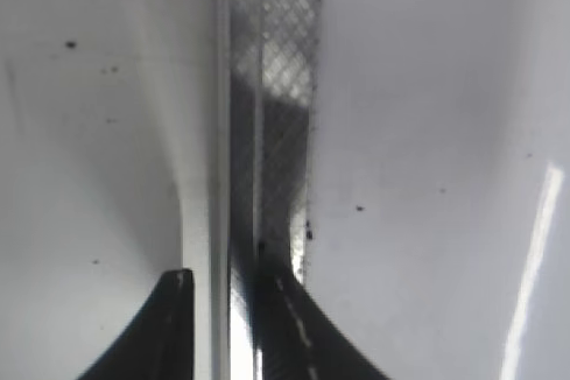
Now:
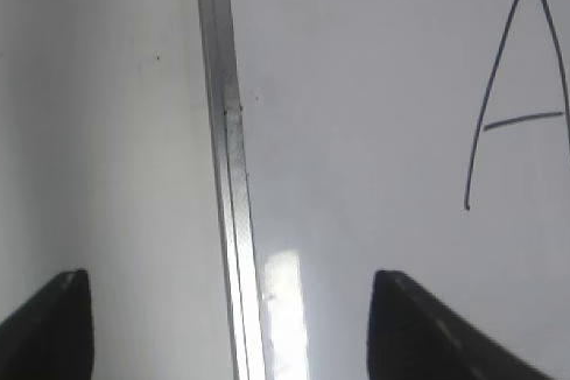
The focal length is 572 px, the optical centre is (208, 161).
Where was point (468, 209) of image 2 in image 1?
out of view
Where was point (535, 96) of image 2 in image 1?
out of view
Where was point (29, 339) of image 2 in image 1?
on the gripper
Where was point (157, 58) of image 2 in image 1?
[95, 53]
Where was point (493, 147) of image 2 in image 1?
out of view
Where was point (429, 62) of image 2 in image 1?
out of view
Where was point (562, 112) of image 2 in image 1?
out of view
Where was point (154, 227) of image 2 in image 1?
out of view
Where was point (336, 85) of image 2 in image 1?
out of view
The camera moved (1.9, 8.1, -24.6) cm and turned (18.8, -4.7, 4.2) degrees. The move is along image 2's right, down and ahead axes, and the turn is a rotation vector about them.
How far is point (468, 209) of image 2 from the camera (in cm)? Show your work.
Same point in image 1: out of view, so can't triangulate
Estimated depth ≈ 36.1 cm
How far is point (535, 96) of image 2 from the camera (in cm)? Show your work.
Same point in image 1: out of view, so can't triangulate
Estimated depth ≈ 36.0 cm
